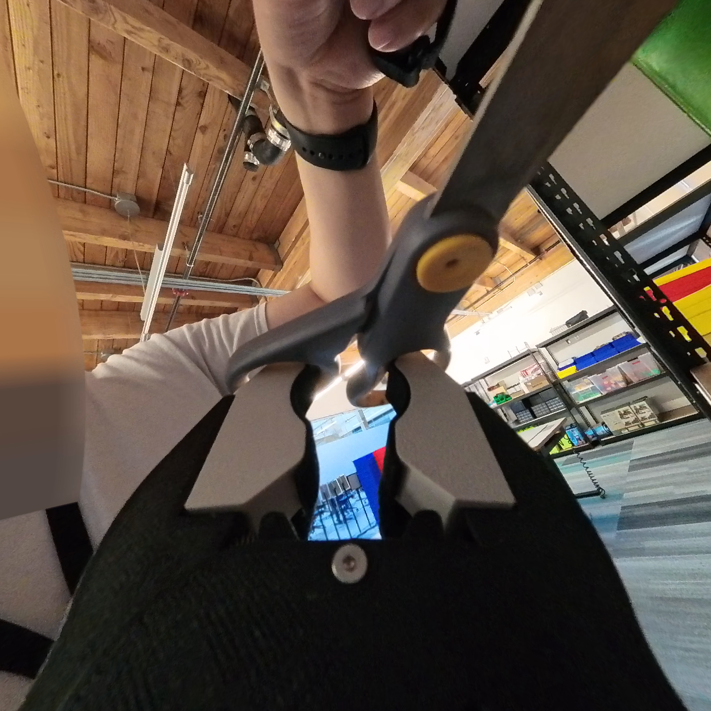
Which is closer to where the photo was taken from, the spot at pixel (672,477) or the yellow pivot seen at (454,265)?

The yellow pivot seen at (454,265) is nearer.

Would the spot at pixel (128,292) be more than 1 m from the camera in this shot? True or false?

true

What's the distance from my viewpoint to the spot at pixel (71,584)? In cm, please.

Roughly 20.0 cm.

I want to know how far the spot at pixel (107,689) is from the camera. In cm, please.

Approximately 3.8 cm.

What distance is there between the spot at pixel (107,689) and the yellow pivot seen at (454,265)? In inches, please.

The distance is about 3.6 in.

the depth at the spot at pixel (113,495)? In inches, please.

Around 9.1 in.

